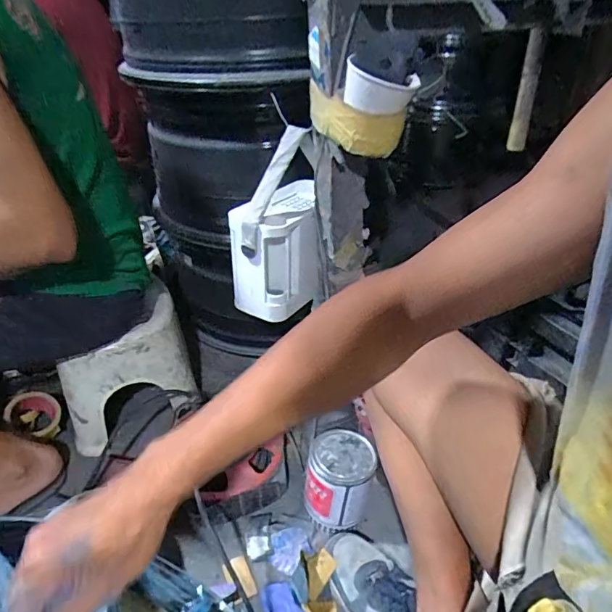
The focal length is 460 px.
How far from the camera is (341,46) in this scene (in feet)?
1.695

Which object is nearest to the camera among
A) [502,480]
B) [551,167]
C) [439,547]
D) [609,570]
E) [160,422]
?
[551,167]

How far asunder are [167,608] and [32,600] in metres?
0.245

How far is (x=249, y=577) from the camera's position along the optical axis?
0.687 m

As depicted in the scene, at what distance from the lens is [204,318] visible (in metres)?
1.060

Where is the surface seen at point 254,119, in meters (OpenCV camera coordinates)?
(-0.086, -0.309, 0.768)

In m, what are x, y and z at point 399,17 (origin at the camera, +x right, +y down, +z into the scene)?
(0.099, -0.306, 0.492)

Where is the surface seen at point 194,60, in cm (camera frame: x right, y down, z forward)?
(-17.1, -37.8, 71.6)

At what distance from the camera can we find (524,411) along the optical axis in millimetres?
461

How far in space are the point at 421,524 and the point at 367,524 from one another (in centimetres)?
24.6

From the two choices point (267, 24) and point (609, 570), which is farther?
point (267, 24)

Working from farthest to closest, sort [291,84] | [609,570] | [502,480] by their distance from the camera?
[291,84], [502,480], [609,570]

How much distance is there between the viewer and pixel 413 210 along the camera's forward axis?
4.602 ft

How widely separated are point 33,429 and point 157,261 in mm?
468

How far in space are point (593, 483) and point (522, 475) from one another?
11.9cm

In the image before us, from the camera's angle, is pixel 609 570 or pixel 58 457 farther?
pixel 58 457

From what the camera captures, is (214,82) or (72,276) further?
(214,82)

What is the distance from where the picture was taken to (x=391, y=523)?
2.483 ft

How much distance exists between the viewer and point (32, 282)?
629mm

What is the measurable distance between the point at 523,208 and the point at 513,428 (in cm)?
25.5

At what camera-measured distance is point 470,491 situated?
45.5 centimetres

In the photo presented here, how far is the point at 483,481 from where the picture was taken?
0.449 metres

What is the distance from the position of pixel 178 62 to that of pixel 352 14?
1.102 ft
